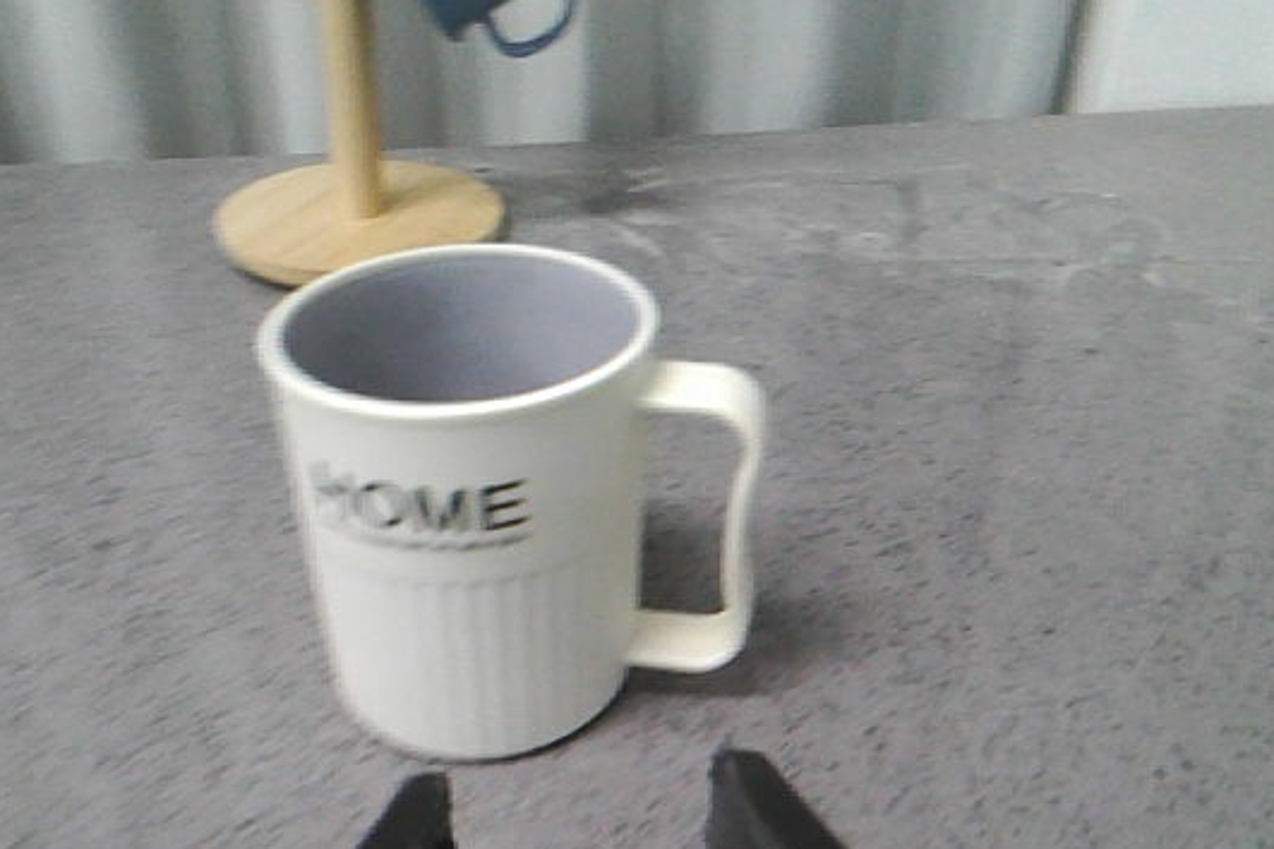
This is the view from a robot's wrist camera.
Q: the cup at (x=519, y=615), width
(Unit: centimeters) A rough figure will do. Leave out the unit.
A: 10
